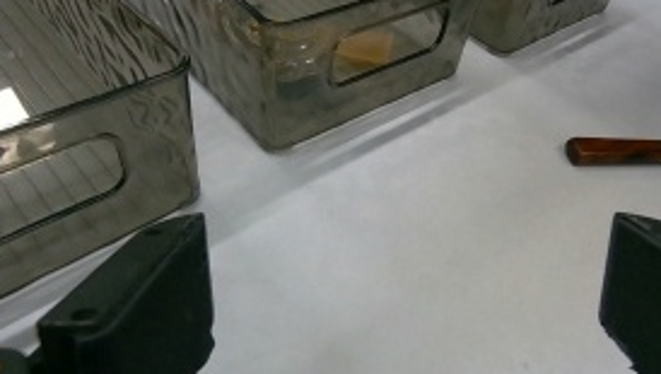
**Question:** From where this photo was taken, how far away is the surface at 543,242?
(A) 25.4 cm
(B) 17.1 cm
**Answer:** (A)

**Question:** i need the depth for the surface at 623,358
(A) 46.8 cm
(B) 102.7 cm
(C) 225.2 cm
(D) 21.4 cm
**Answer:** (D)

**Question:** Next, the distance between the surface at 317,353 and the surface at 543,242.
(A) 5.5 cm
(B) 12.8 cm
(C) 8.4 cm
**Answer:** (B)

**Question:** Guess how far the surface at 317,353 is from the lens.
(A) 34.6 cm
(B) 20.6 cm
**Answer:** (B)

